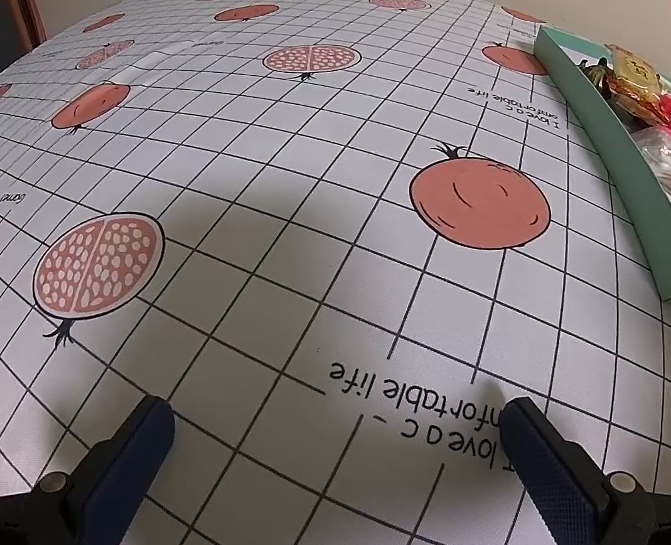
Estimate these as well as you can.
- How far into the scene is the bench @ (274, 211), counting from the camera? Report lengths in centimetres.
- 16 centimetres
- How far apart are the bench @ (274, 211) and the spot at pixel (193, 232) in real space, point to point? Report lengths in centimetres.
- 4 centimetres
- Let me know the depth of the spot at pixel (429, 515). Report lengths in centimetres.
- 9 centimetres
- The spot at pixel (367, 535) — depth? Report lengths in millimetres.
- 90 millimetres
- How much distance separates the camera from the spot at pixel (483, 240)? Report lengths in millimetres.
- 154 millimetres
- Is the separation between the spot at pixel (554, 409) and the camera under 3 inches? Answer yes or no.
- no
